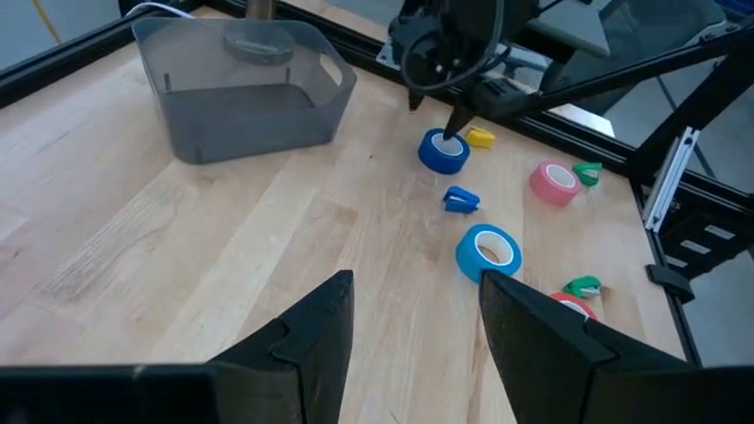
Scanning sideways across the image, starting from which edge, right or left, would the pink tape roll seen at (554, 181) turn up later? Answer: Left.
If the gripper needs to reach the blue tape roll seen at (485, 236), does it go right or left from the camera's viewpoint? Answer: Right.
